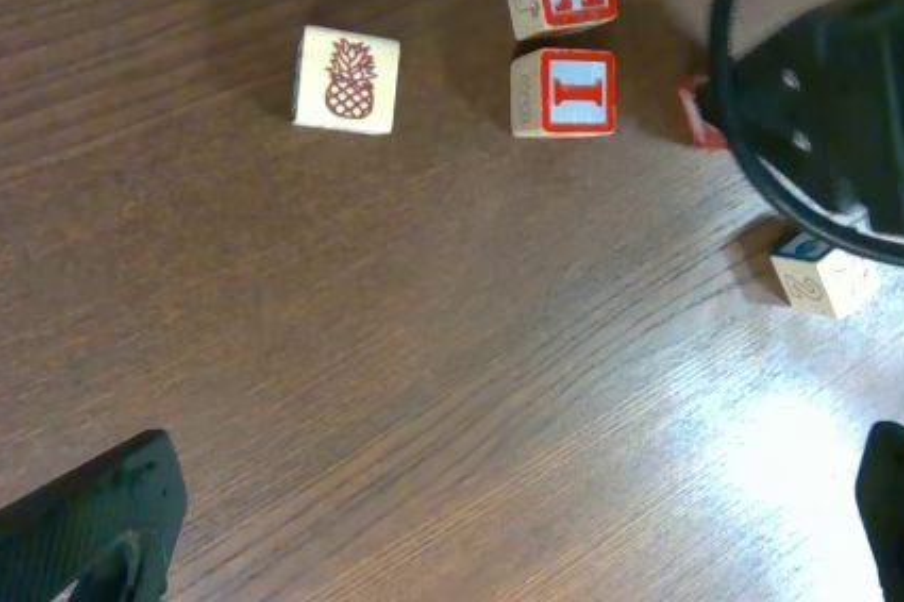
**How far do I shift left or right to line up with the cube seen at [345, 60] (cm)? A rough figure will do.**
Around 6 cm left.

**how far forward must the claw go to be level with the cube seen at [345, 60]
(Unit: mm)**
That'd be 150 mm.

